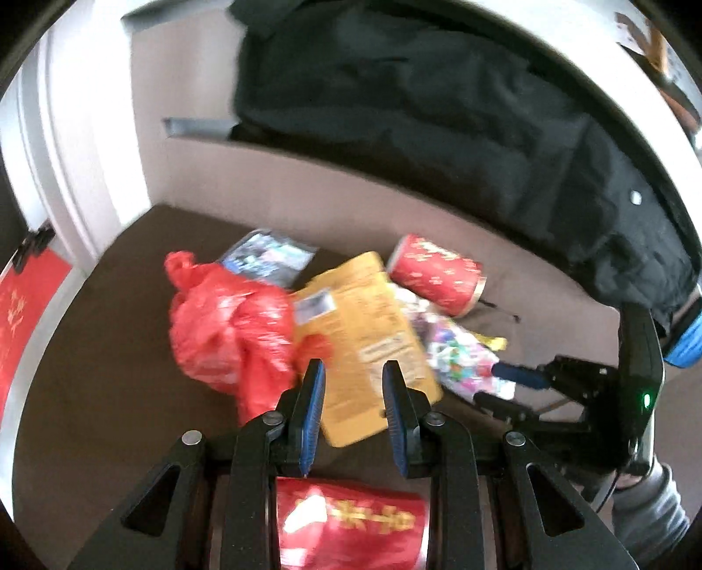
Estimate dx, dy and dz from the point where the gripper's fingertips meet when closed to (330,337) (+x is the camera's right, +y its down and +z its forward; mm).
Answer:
(-17, 1, 87)

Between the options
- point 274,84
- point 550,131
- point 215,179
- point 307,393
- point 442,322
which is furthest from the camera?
point 215,179

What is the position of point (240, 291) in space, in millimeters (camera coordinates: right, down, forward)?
(-73, -1, 168)

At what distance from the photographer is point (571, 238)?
0.619 ft

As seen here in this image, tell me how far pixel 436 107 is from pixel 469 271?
152 mm

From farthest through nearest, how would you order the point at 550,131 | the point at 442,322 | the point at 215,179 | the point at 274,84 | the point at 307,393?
the point at 215,179 > the point at 442,322 > the point at 274,84 > the point at 550,131 > the point at 307,393

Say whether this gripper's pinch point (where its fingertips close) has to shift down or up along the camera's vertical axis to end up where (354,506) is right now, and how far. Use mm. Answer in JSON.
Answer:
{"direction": "down", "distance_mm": 89}

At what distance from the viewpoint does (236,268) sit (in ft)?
0.839

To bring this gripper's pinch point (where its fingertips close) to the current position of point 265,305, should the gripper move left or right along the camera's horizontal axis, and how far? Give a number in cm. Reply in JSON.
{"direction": "left", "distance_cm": 5.8}

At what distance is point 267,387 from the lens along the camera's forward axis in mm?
162

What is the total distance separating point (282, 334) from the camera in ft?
0.602

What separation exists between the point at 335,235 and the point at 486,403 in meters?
0.234

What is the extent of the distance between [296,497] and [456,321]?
0.241 meters

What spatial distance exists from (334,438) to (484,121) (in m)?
0.266

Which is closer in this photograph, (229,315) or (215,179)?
(229,315)

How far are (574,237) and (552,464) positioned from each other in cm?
23.4

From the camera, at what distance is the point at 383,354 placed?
0.207 metres

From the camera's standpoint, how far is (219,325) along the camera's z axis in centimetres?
15.8

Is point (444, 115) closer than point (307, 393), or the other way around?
point (307, 393)

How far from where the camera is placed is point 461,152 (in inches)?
6.95

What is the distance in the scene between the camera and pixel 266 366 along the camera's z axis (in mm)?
172

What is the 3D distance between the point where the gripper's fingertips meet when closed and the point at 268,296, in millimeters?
82

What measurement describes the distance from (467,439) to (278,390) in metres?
0.131

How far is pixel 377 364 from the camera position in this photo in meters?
0.206

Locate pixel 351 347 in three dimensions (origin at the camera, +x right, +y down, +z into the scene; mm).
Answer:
(0, 43, 214)

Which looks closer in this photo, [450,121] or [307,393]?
[307,393]

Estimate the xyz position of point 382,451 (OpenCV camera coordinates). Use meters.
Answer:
(0.025, 0.126, 0.187)
